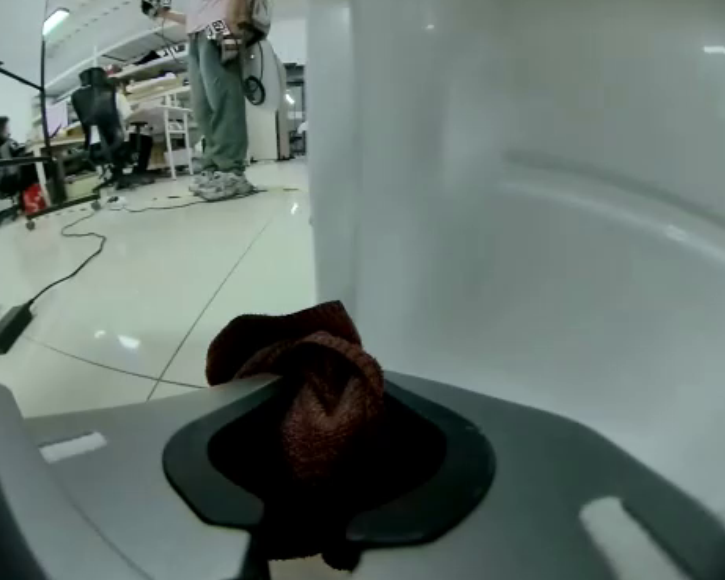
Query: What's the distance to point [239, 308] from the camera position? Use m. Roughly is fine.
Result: 0.34
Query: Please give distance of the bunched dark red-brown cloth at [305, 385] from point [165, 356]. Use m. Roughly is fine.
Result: 0.28
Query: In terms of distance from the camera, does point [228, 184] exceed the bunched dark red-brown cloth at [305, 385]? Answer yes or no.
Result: yes
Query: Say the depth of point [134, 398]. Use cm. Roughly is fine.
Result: 19
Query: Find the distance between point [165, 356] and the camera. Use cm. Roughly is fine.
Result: 24
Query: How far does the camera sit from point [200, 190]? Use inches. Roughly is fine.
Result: 37
